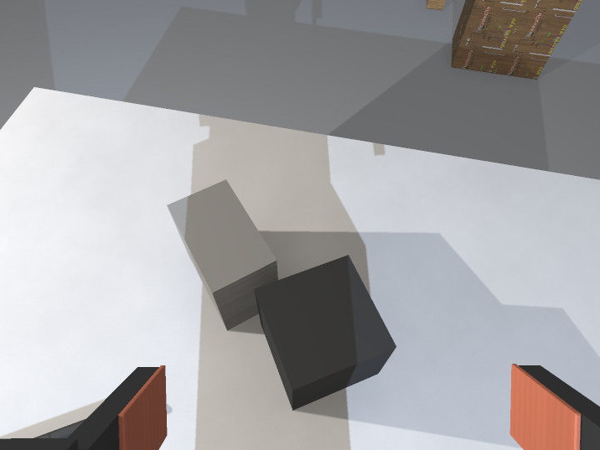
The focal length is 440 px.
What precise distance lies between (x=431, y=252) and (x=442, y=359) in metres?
0.07

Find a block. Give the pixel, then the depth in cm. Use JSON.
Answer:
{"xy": [323, 330], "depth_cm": 22.1}

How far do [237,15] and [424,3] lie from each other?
0.87 m

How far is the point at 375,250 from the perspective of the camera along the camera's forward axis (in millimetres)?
309

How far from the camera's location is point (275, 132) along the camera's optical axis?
36.8cm

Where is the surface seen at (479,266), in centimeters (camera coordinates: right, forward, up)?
(12.5, 30.3, -2.9)

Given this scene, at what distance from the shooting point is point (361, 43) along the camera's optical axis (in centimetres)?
187.7

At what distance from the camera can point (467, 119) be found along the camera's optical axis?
5.394 feet

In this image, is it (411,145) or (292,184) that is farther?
(411,145)

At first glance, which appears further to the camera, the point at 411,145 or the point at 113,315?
the point at 411,145

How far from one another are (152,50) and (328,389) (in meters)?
1.91

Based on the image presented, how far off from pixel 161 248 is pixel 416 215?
186 millimetres

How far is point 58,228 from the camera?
31.5 cm

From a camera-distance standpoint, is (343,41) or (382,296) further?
(343,41)

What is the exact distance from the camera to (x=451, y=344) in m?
0.27

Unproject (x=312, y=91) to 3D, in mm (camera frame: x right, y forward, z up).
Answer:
(51, 1715, 523)

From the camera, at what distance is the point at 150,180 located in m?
0.34

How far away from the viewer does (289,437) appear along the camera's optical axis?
0.803ft
